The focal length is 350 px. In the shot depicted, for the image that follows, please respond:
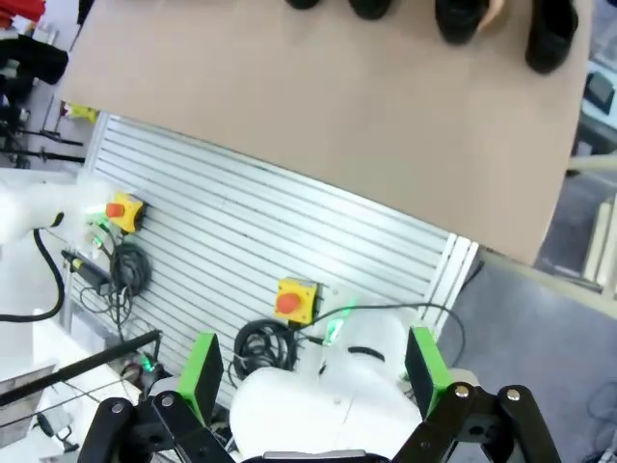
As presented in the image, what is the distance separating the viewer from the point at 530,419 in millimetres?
77

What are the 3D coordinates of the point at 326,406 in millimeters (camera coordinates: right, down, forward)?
(20, 187, 360)

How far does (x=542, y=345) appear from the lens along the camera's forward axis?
4.134 feet

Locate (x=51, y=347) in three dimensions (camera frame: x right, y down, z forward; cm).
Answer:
(-83.7, 35.6, 88.3)

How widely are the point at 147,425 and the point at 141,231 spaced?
86.1 cm

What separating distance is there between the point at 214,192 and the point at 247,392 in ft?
1.691

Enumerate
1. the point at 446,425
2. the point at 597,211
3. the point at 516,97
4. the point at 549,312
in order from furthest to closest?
the point at 549,312, the point at 597,211, the point at 516,97, the point at 446,425

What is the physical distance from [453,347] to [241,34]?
1.361m

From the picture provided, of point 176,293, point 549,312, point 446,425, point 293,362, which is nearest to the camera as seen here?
point 446,425

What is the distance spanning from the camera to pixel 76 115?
65.57 inches

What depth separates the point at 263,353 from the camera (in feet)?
2.422

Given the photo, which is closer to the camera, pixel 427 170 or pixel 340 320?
pixel 427 170

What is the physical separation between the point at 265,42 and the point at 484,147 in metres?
0.424

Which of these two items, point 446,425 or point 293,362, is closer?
point 446,425

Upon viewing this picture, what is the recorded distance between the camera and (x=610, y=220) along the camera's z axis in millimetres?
828

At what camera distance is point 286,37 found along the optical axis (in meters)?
0.562

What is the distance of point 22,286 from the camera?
5.320ft

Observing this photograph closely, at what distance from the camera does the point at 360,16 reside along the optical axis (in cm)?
52.0

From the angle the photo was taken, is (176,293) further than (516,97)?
Yes

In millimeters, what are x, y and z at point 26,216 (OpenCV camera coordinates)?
(-616, -48, 587)

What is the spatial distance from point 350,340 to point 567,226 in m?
1.208

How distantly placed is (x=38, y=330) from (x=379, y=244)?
1.115 meters

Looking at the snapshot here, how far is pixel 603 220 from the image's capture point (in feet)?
3.201
